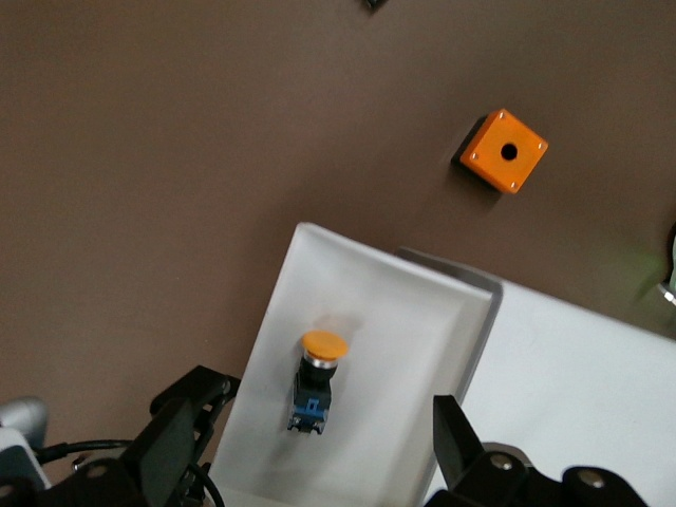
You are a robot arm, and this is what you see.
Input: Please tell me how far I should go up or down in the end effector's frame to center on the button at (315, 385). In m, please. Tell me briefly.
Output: Move 0.077 m down.
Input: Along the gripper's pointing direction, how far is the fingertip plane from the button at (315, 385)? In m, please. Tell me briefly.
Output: Around 0.188 m forward.
